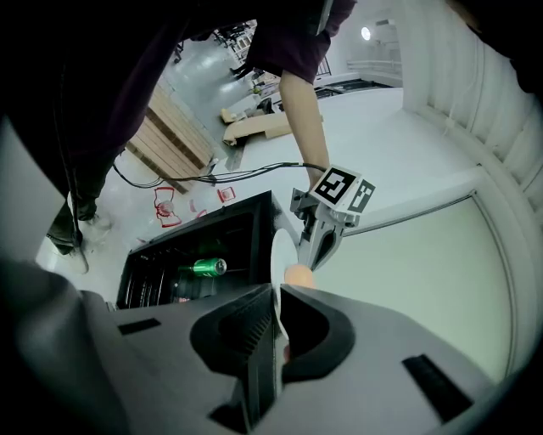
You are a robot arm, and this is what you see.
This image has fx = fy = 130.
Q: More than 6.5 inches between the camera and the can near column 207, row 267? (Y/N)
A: Y.
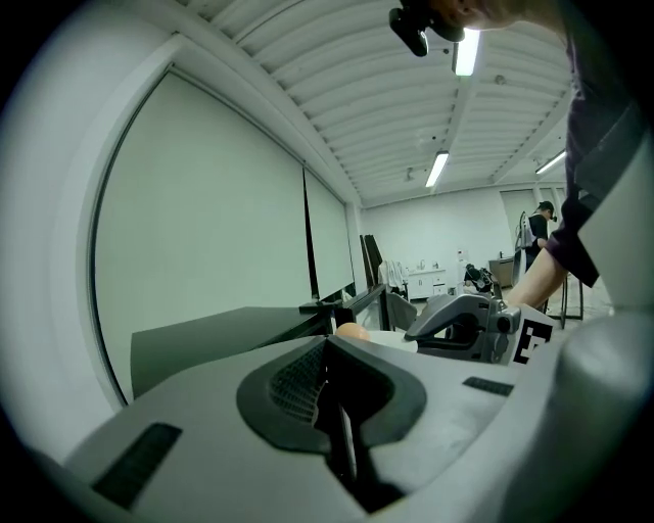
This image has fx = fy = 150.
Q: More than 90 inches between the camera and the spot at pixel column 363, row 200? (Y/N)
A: Y.
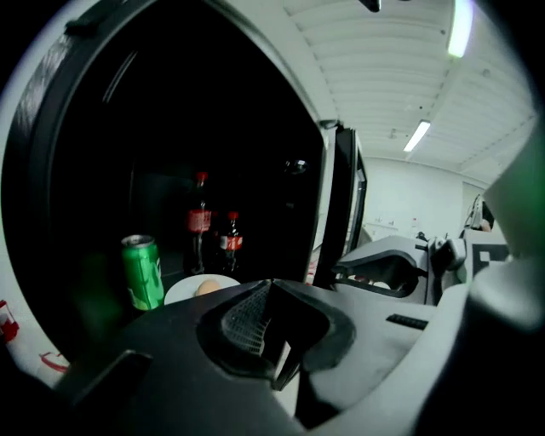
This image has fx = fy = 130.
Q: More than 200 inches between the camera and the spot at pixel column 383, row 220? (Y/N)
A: N.
